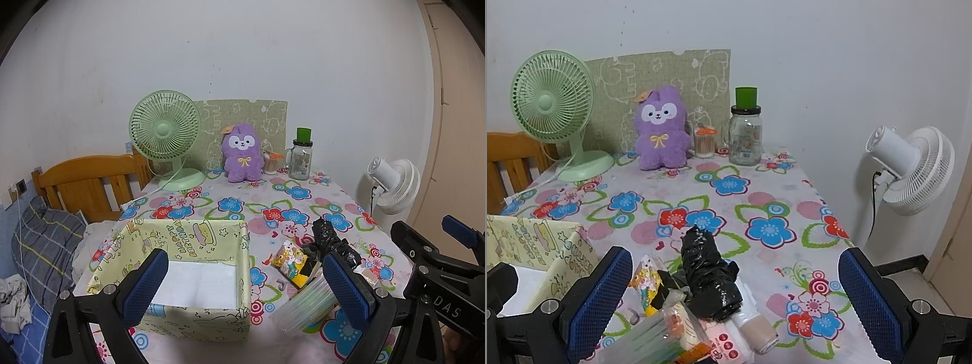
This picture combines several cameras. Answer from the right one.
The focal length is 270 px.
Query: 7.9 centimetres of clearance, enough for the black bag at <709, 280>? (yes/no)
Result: yes
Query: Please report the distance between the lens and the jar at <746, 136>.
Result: ~62.7 centimetres
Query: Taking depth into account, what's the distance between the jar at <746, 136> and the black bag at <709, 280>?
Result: ~43.4 centimetres
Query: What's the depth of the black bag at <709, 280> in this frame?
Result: ~24.0 centimetres
